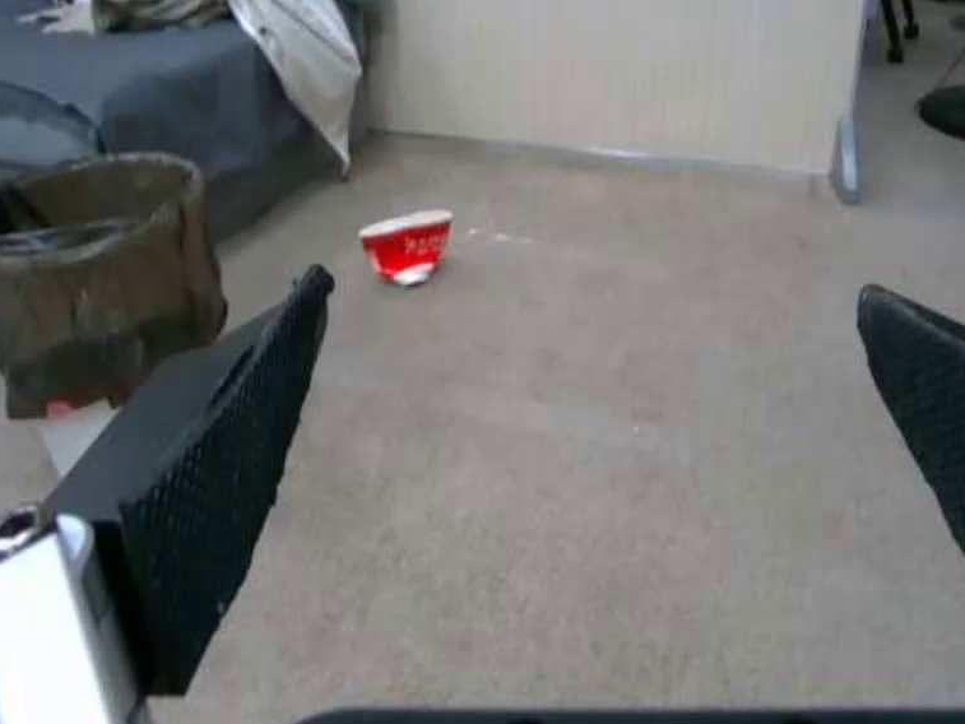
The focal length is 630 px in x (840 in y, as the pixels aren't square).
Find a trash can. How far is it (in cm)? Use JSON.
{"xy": [86, 270], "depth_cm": 59.8}
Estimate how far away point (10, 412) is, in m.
0.65
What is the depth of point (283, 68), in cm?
123.5
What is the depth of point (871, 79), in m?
1.99
